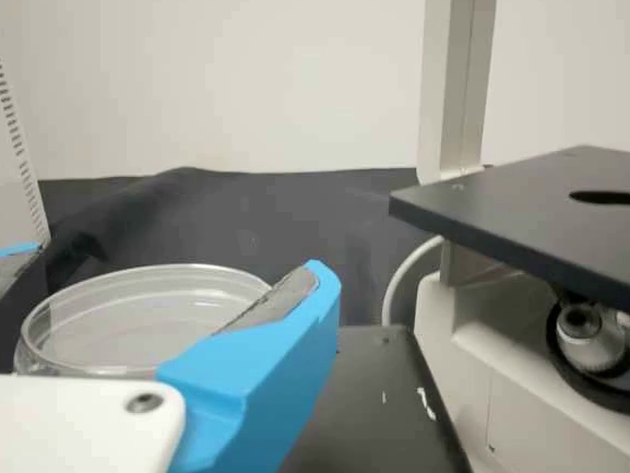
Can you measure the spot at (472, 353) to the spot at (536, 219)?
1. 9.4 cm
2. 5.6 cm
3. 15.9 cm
1
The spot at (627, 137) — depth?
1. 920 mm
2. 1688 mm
1
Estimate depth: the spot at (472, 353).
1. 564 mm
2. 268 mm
2
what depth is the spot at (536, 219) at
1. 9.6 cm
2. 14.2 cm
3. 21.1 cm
3
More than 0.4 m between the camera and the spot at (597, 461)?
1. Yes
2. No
2
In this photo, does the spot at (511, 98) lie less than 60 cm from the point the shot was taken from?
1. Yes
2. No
2
